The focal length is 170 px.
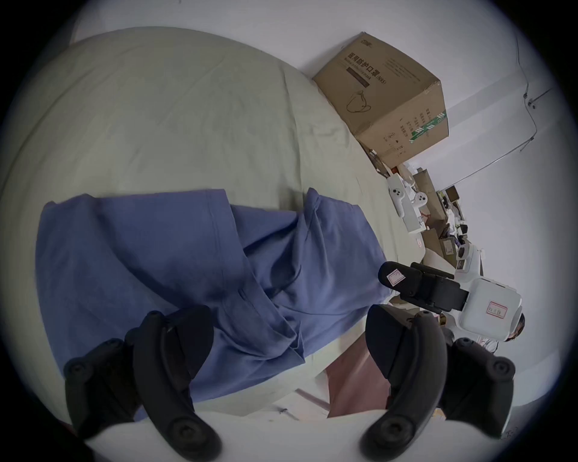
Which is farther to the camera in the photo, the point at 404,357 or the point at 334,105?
the point at 334,105

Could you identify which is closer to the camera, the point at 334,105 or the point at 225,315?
the point at 225,315

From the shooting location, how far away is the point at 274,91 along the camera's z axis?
1.104 ft

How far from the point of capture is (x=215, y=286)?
119mm

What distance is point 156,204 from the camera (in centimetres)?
11.0

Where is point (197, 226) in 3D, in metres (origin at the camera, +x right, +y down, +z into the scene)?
(-0.072, -0.004, 0.123)

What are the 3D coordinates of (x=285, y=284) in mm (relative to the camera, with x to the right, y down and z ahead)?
(-3, 48, 151)

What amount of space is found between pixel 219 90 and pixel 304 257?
1.015 feet

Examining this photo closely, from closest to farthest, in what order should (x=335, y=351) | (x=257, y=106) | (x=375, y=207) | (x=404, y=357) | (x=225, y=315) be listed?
(x=404, y=357) < (x=225, y=315) < (x=335, y=351) < (x=257, y=106) < (x=375, y=207)

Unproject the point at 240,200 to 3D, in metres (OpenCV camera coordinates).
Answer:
(-0.051, -0.033, 0.173)

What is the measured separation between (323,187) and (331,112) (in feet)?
1.659

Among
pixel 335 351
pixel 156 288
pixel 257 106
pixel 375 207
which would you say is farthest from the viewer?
pixel 375 207

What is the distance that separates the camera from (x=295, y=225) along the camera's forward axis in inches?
7.07

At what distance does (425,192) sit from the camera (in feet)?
3.884

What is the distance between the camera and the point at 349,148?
0.487 meters

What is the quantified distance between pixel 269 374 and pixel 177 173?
0.676ft

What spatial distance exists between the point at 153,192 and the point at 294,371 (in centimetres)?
22.1

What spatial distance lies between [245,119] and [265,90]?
17.6 centimetres

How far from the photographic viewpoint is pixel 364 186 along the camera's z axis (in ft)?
1.405

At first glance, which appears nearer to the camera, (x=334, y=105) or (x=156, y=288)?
(x=156, y=288)

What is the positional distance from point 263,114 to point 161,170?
0.219 meters

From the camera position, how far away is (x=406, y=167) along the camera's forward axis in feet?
3.571

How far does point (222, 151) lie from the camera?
18.0cm
